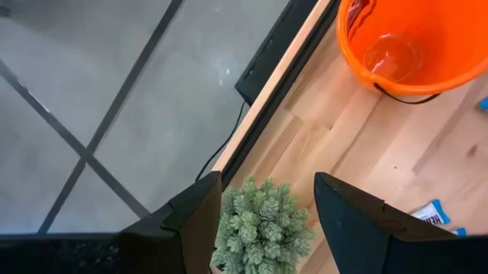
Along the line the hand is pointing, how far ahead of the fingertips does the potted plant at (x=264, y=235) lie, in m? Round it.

roughly 0.14 m

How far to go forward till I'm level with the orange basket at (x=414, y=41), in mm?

roughly 301 mm

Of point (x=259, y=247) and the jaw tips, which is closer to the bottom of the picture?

point (x=259, y=247)

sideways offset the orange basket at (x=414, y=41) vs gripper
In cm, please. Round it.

right by 24 cm

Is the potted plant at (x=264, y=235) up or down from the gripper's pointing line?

down

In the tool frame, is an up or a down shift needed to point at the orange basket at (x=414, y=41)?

up

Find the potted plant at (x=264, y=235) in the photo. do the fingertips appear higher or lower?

higher

